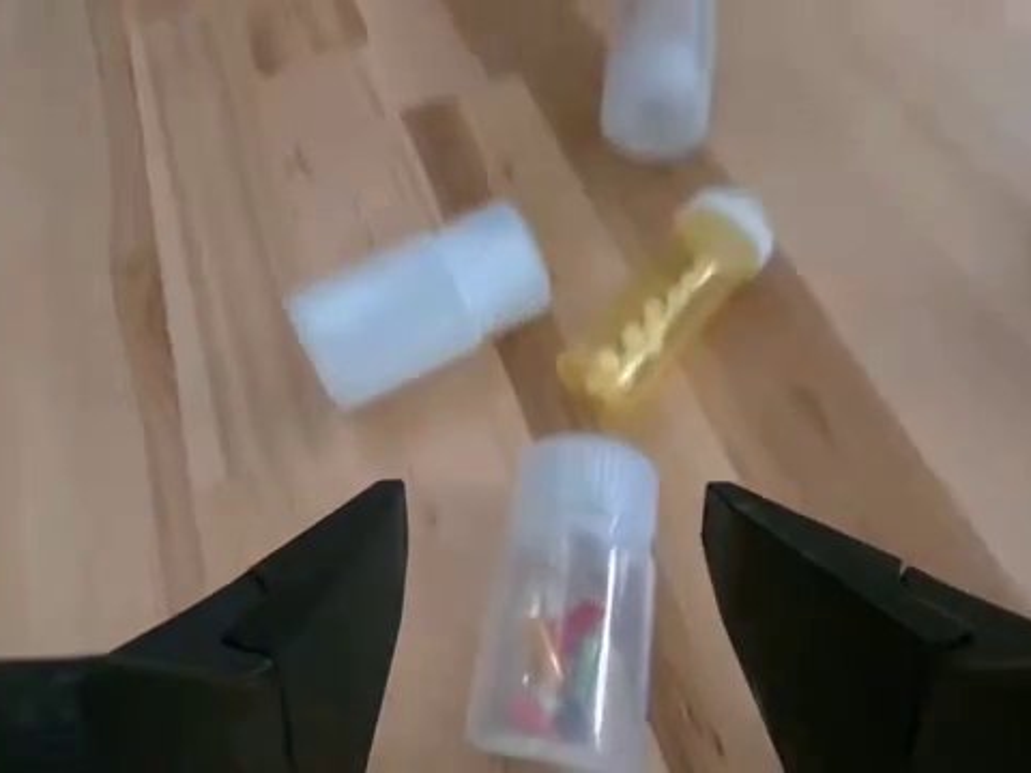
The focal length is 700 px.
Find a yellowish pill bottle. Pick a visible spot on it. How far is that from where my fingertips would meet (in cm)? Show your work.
Where the fingertips would meet: at (563, 506), depth ≈ 10.9 cm
Yellowish pill bottle: at (662, 310), depth ≈ 18.5 cm
Ahead = object depth - fingertip depth = 18.5 - 10.9 = 7.6 cm
Right of the fingertips ≈ 3.4 cm
Down from the fingertips ≈ -3.9 cm
Straight-line distance = √(ahead² + right² + down²) = √(7.6² + 3.4² + (-3.9)²) = 9.2 cm
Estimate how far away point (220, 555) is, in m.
0.171
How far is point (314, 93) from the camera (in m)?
0.247
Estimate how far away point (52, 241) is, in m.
0.223
